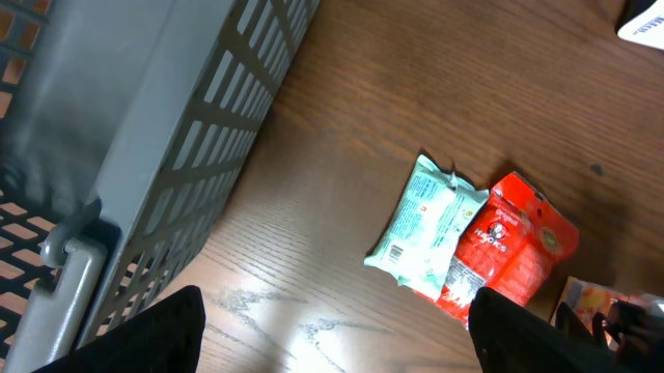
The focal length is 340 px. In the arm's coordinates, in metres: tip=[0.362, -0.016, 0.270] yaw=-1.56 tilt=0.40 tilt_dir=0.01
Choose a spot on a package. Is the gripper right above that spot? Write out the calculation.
Package: at (441, 202)
Spot straight below the gripper: (333, 202)
Offset right in the picture ≈ 0.110 m
Offset up in the picture ≈ 0.005 m
Picture right, in the arm's axes = (cos(yaw), sin(yaw)) = (cos(-1.56), sin(-1.56)) = (0.011, -1.000)
Picture up, in the arm's axes = (-sin(yaw), cos(yaw)) = (1.000, 0.011)
Move = offset right * picture right + offset up * picture up = 0.110 * (0.011, -1.000) + 0.005 * (1.000, 0.011) = (0.006, -0.110) m
Goal = tip + move = (0.362, -0.016) + (0.006, -0.110) = (0.368, -0.126) m
Distance to move = sqrt(0.006^2 + (-0.110)^2) = 0.110 m
Lined up (within 0.02 m)? 0.110 >= 0.02, so no
